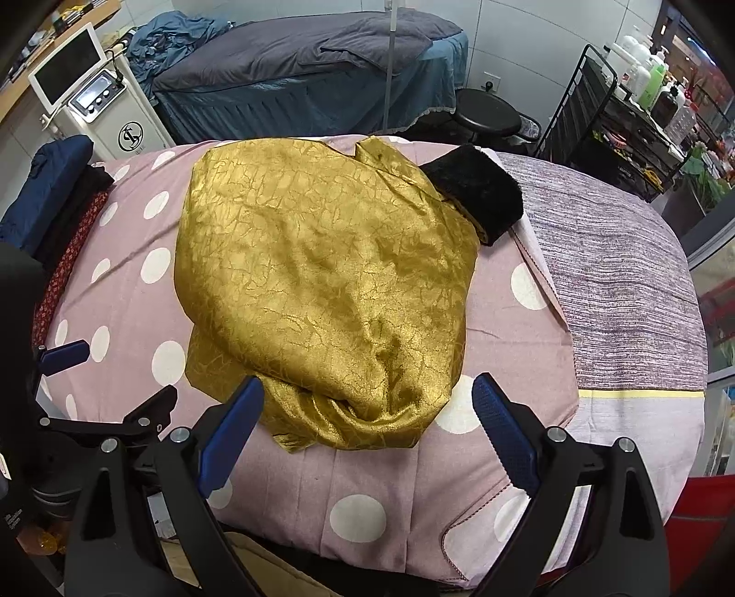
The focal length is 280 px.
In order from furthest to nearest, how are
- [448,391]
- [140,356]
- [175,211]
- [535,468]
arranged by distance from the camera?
[175,211] > [140,356] > [448,391] > [535,468]

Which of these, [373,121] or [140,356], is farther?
[373,121]

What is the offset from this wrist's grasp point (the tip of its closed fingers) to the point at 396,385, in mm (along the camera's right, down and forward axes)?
(18, 18, 41)

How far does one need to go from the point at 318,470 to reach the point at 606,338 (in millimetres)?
448

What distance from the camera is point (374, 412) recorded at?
0.552 feet

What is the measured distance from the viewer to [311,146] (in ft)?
0.898

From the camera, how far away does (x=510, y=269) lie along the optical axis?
36.4 centimetres

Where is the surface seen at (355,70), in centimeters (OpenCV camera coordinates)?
(-3.2, -71.9, 66.6)

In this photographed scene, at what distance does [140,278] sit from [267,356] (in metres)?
0.416

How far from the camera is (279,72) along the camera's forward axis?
74.8cm

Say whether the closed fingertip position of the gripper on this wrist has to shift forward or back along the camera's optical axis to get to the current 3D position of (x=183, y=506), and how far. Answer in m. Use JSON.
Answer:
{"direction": "back", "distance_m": 0.085}

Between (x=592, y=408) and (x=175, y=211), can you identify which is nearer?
(x=592, y=408)

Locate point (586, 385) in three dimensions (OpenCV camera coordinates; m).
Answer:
(0.309, 0.121, 0.291)

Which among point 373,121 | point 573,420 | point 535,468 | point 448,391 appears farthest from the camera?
point 373,121

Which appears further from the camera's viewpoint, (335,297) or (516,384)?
(516,384)

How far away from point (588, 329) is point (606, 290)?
81 millimetres

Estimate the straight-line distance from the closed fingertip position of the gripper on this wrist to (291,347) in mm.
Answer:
70

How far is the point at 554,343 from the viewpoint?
317 mm

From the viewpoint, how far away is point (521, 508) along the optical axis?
0.791 feet

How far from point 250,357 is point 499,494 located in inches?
12.89

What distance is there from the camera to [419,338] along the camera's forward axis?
17.8 cm

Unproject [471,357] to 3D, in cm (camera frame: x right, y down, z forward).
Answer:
(13.2, 7.4, 33.0)

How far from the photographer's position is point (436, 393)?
0.157 meters

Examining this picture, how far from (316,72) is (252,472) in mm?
1077

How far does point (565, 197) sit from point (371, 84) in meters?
0.687

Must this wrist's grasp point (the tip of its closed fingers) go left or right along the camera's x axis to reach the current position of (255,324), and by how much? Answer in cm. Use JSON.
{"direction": "left", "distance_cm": 7.8}

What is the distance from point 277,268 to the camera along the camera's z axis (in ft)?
0.655
